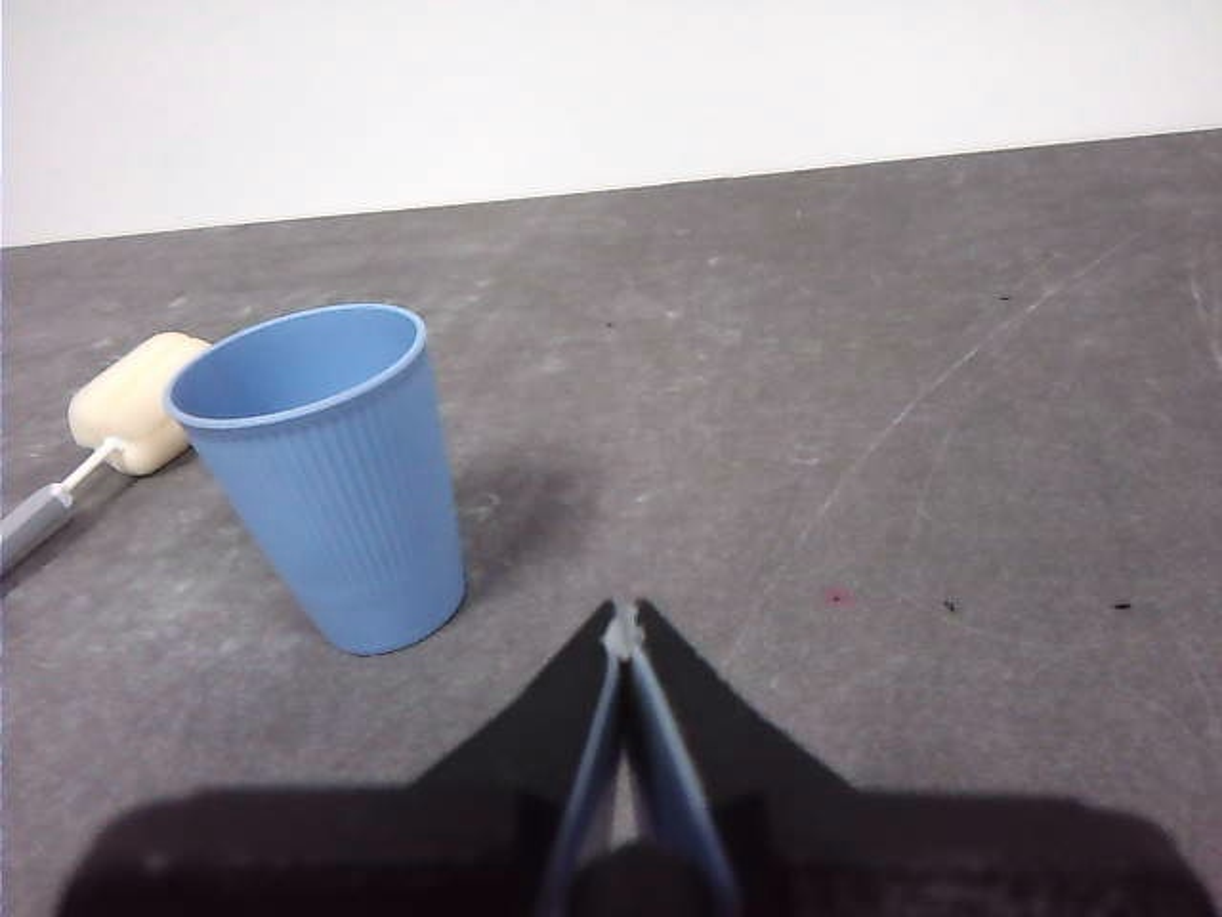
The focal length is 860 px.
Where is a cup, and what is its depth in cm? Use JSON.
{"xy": [335, 480], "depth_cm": 26.3}
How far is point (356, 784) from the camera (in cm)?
26.4
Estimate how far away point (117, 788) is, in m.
0.275
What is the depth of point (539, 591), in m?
0.326
